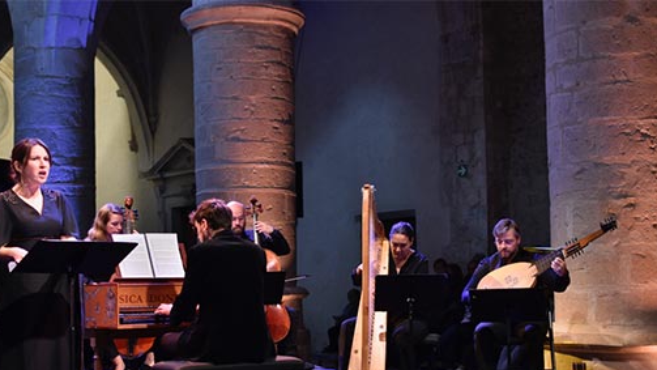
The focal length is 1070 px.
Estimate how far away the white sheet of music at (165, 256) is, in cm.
714.5
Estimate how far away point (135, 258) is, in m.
6.961
